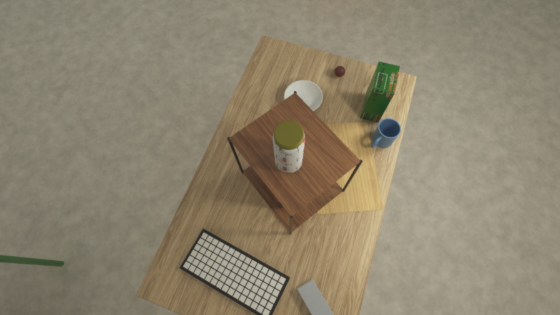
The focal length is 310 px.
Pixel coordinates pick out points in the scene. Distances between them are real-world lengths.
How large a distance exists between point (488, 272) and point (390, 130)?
1043mm

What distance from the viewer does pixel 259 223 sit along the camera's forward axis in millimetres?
979

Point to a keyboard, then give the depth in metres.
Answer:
(235, 274), 0.910 metres

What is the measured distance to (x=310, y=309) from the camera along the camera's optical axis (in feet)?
2.825

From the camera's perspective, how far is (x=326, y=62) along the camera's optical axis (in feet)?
3.942

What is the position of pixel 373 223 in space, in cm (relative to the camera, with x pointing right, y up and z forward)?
(28.9, -20.4, 97.1)

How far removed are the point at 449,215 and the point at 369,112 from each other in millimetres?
960

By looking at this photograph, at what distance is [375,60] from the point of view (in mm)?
2037

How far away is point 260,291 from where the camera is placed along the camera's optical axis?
891 mm

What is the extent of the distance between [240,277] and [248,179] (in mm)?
299

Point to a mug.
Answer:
(387, 130)

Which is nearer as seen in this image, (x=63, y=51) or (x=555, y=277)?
(x=555, y=277)

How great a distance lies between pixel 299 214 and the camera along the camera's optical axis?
0.978 metres

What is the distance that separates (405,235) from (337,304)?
0.880 m

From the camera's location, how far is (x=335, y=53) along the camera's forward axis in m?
2.065

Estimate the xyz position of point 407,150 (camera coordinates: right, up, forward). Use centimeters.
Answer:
(73.1, 3.8, 179.7)

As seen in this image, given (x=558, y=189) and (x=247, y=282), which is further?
(x=558, y=189)

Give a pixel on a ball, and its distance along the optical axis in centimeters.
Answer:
(339, 71), 114.1 centimeters

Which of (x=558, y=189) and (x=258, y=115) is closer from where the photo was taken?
(x=258, y=115)

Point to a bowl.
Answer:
(306, 92)

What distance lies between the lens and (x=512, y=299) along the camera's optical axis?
4.922 ft
